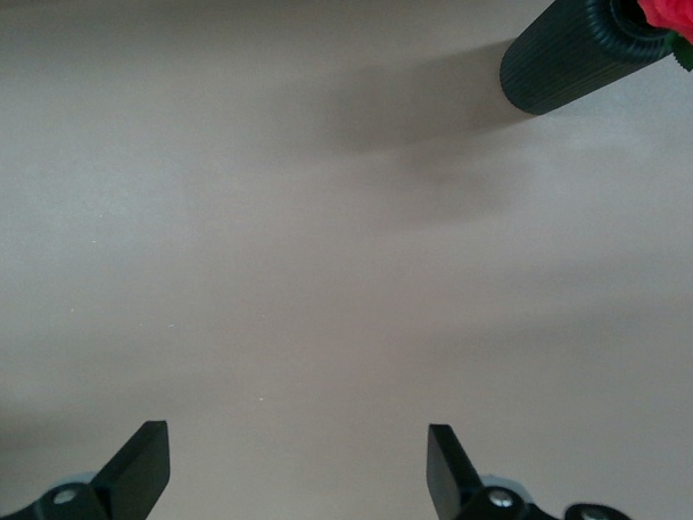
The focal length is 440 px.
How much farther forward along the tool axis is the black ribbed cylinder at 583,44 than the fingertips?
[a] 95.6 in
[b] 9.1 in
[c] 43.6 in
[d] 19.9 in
[b]
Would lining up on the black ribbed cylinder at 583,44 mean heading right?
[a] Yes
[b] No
[a]
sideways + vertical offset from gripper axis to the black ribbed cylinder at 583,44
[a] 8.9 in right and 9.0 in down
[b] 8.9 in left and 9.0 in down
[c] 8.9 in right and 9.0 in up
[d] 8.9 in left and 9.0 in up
[c]
